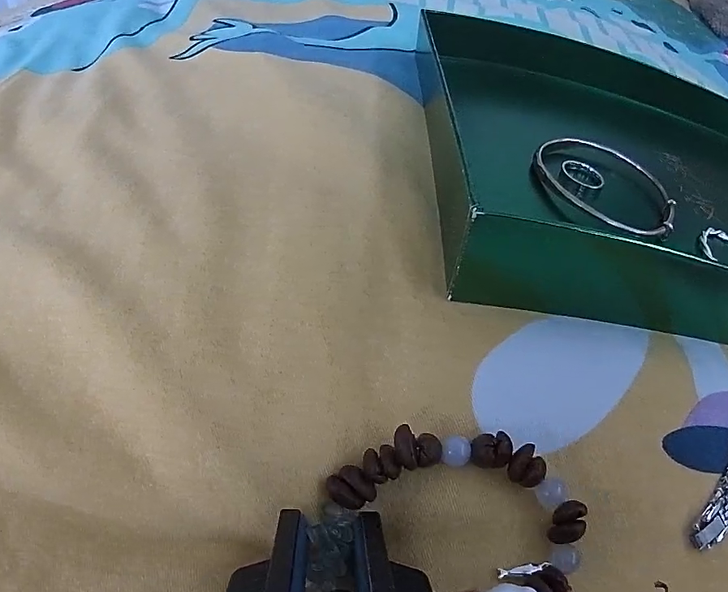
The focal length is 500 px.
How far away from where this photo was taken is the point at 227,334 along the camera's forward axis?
133mm

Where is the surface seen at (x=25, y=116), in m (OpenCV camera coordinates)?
(-0.190, -0.116, 0.230)

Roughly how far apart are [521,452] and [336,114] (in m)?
0.17

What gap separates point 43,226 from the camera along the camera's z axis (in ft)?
0.54

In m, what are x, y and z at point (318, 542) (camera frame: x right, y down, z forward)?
(-0.009, 0.053, 0.098)

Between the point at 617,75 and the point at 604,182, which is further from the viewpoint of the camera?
the point at 617,75

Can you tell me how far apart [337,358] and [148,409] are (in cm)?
5.1

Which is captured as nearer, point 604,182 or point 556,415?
point 556,415

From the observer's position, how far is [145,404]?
0.386 ft

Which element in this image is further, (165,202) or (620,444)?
(165,202)

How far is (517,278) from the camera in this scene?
5.58 inches

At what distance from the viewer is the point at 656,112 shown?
0.970 ft

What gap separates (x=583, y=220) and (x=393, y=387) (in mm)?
114

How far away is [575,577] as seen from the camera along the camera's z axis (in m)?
0.10

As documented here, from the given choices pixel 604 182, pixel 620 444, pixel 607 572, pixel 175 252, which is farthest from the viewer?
pixel 604 182

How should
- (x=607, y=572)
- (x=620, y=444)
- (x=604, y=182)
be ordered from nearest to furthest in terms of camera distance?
(x=607, y=572) → (x=620, y=444) → (x=604, y=182)

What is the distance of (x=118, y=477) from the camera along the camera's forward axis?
0.10 meters

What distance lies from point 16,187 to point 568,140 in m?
0.25

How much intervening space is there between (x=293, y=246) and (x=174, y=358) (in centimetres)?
5.3

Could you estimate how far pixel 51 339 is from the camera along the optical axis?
12.9 cm

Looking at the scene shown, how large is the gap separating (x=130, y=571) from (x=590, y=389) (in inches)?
5.08

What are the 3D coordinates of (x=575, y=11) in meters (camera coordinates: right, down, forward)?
(0.251, -0.351, 0.491)

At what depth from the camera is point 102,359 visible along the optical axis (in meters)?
0.13
